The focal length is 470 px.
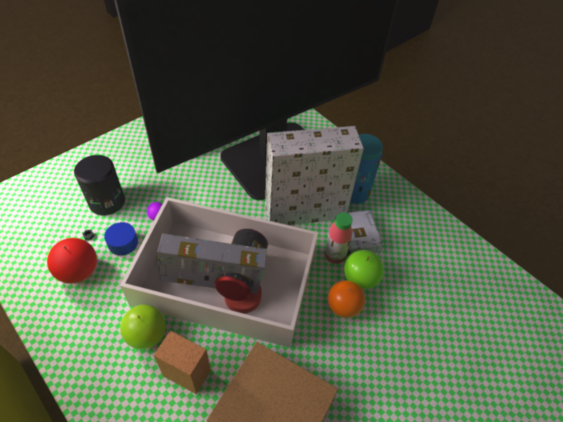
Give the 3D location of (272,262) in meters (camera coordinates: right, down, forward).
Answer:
(-0.018, 0.100, 0.924)

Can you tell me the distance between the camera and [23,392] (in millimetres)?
1253

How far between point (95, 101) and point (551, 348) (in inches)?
81.84

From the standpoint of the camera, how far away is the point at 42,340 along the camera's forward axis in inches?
31.95

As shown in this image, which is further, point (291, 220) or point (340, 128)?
point (291, 220)

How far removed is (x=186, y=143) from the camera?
0.884 m

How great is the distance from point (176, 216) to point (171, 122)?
0.209 meters

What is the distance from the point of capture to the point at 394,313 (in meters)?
0.873

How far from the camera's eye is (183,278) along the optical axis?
0.830 meters

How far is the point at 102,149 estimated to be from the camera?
1.089 metres

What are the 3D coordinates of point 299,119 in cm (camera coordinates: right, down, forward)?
(4.5, -22.9, 118.3)

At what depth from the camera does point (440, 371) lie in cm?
81.1

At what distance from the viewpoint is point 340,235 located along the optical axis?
33.88 inches

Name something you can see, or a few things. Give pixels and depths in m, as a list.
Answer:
- box (207, 261): 0.779 m
- can (100, 185): 0.901 m
- bottle (339, 239): 0.865 m
- monitor (246, 66): 0.836 m

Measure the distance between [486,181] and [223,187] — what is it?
141.6 centimetres

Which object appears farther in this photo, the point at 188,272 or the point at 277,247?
the point at 277,247

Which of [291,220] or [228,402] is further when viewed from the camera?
[291,220]

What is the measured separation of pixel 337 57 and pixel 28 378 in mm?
1299
